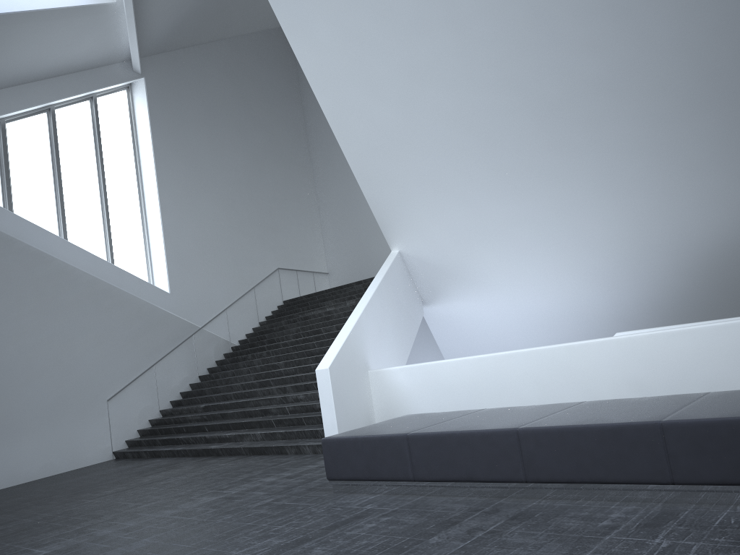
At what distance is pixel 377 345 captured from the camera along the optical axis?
12.2 meters

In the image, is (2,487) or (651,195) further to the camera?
(2,487)

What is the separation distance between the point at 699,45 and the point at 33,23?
11.6m

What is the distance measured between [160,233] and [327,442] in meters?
11.5

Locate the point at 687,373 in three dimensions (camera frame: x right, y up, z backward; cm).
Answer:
(391, -119, -788)

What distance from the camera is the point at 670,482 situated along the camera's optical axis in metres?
4.45

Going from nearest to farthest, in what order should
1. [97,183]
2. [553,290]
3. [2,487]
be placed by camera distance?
[2,487], [553,290], [97,183]

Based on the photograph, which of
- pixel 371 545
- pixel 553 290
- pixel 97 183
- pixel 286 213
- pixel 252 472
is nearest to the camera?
pixel 371 545

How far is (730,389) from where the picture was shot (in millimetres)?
7564

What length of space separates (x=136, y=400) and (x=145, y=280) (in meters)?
3.33

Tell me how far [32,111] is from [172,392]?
7229 millimetres

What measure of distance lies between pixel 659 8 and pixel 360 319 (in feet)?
21.6

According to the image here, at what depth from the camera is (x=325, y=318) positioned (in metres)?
16.7

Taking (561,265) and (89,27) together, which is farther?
(89,27)

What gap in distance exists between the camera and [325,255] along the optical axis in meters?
24.3

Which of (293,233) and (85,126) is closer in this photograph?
(85,126)

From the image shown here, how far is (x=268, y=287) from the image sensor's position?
67.1ft

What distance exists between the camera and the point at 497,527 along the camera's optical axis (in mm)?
4552

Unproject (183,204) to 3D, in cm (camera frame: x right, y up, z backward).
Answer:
(-511, 199, -1752)

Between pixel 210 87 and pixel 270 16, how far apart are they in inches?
188

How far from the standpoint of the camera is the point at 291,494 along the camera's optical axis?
689cm

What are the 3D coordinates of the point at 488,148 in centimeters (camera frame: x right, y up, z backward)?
(206, 224, -1112)

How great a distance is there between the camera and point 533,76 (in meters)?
9.47
